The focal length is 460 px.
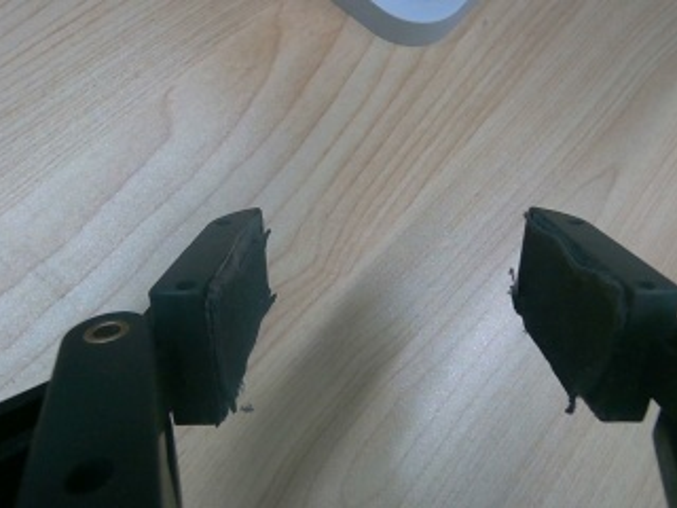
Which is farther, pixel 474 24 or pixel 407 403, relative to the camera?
pixel 474 24

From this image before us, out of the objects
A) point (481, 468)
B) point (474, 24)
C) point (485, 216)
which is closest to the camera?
point (481, 468)

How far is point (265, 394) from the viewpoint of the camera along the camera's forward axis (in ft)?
0.442

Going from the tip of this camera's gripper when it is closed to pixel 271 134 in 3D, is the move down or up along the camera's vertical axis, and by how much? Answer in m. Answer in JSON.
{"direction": "up", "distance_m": 0.036}

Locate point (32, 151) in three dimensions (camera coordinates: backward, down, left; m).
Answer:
(-0.146, -0.032, 0.094)

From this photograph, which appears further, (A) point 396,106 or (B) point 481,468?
(A) point 396,106

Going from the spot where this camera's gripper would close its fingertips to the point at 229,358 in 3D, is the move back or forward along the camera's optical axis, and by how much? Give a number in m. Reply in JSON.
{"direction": "back", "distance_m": 0.025}

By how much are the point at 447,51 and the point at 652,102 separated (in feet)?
0.291

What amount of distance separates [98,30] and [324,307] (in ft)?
0.398

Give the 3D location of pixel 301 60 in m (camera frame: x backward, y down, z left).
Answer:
(-0.165, -0.069, 0.013)

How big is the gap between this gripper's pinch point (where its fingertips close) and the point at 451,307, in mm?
53

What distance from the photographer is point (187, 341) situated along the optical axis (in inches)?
2.97

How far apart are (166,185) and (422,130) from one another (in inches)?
3.50

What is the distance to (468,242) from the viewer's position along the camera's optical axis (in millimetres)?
154

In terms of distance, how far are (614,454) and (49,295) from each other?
0.179m

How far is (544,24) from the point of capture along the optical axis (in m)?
0.184

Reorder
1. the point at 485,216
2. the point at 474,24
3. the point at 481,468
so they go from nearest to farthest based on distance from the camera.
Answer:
the point at 481,468, the point at 485,216, the point at 474,24

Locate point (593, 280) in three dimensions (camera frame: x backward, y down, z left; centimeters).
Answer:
(-7.8, 0.5, -4.5)

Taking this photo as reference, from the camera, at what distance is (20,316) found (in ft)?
0.437

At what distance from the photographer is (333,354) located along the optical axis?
14.0 cm

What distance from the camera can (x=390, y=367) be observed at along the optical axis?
0.141m

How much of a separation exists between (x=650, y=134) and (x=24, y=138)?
0.224 metres

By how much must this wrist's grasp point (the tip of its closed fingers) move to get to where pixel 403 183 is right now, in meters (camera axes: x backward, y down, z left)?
(-0.050, -0.020, -0.012)

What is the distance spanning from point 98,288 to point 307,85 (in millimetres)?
95

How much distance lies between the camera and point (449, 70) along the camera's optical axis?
0.172 metres

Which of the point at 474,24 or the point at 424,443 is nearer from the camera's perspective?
the point at 424,443

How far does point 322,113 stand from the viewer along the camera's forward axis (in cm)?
16.1
